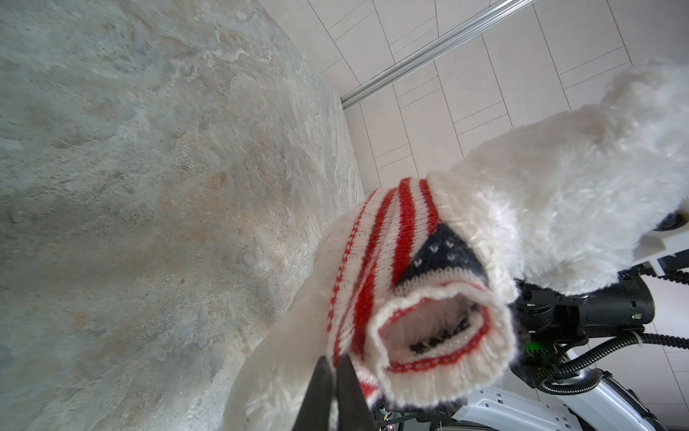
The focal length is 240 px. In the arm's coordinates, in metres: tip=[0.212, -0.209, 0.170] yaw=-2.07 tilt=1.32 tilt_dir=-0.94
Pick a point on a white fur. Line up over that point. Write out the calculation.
White fur: at (553, 198)
Spot straight below the gripper: (123, 388)
Gap right in the picture ≈ 0.046 m
Gap up in the picture ≈ 0.068 m
Picture right, in the arm's axes = (cos(yaw), sin(yaw)) = (cos(-2.07), sin(-2.07)) = (-0.479, -0.878)
Picture up, in the arm's axes = (-sin(yaw), cos(yaw)) = (0.878, -0.479)
Move = gap right · picture right + gap up · picture up = 0.046 · (-0.479, -0.878) + 0.068 · (0.878, -0.479) = (0.038, -0.073) m
Goal = tip + move = (0.212, -0.209) + (0.038, -0.073) = (0.250, -0.282) m
Distance to move = √(0.038² + (-0.073)²) = 0.082 m
Lined up to begin with (within 0.02 m)? 0.082 ≥ 0.02, so no
